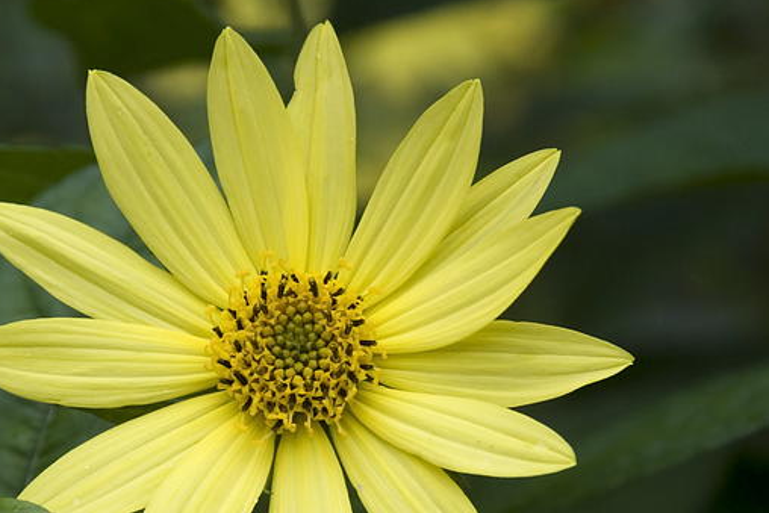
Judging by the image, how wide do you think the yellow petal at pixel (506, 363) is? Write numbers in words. one centimetre
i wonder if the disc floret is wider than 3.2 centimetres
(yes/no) no
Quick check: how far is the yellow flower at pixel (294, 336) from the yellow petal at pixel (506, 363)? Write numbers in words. three centimetres
